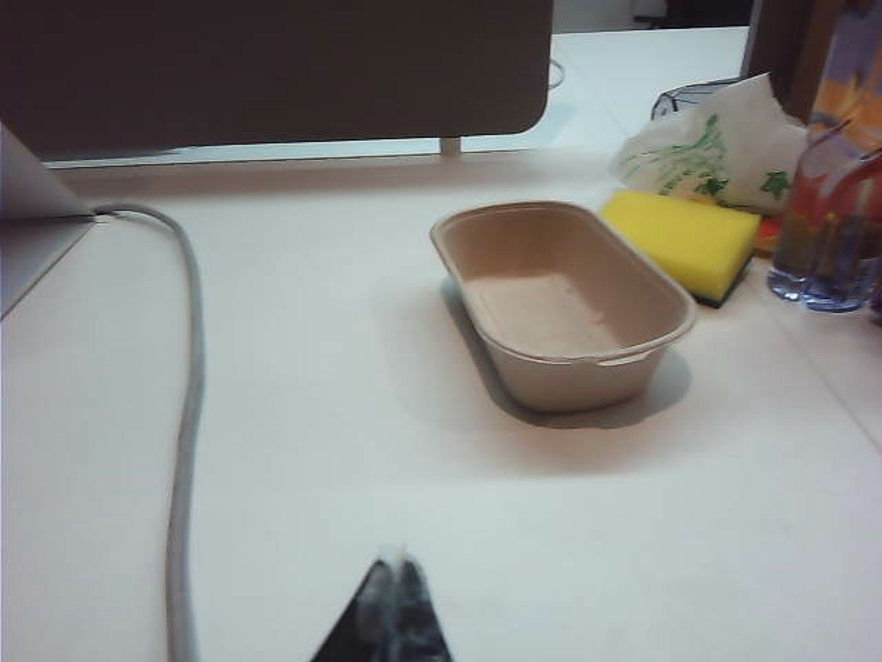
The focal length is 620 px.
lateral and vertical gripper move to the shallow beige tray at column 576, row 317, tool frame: right 8.5 cm; down 12.1 cm
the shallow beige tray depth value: 40.0 cm
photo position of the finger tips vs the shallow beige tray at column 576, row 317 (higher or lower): lower
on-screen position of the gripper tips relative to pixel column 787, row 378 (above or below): below
